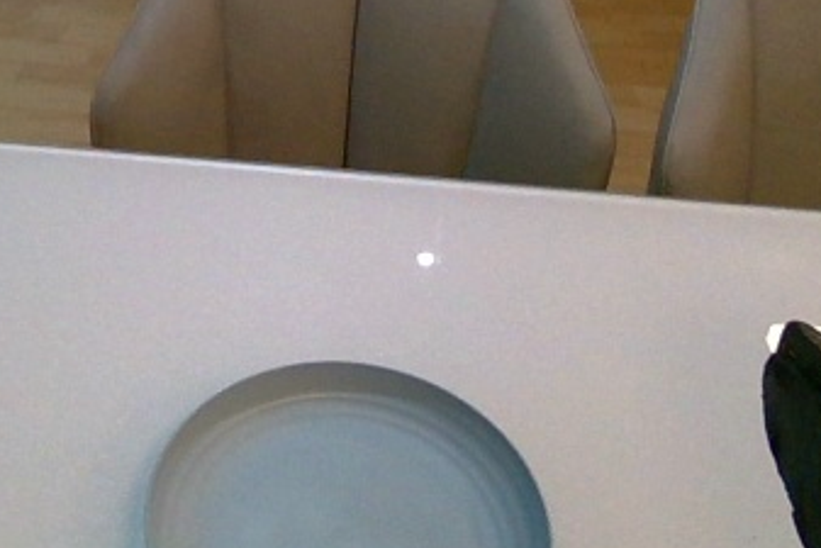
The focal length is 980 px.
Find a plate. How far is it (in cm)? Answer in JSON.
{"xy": [352, 546], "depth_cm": 48.1}
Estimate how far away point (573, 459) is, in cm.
54.5
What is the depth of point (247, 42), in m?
0.95
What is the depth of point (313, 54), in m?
0.96
